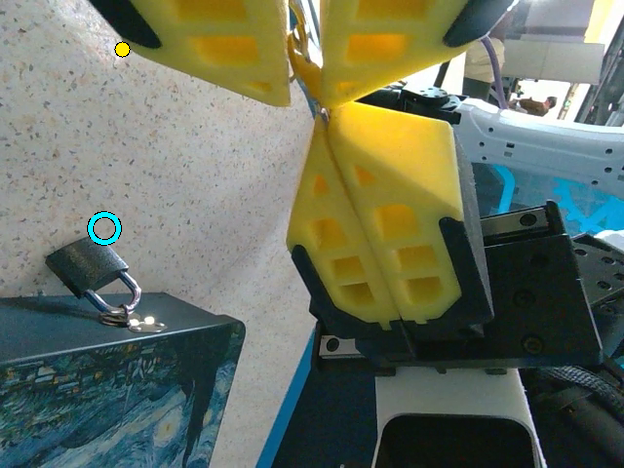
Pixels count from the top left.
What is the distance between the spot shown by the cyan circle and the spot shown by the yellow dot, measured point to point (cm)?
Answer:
10.7
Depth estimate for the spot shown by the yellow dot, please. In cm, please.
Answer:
21.7
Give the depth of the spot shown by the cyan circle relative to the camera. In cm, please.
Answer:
23.7
